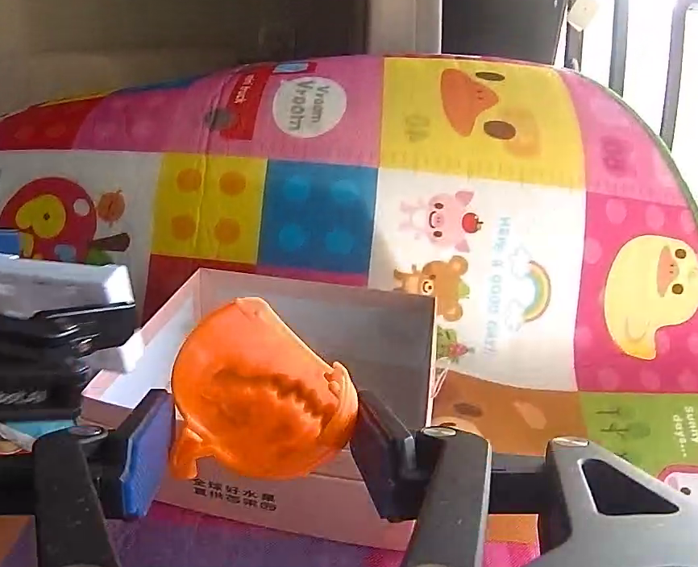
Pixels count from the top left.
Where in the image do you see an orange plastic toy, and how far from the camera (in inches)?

column 259, row 403, 4.7 inches

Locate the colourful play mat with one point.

column 493, row 200

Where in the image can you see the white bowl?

There isn't a white bowl in this view.

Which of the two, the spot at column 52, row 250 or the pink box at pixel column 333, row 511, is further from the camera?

It would be the spot at column 52, row 250.

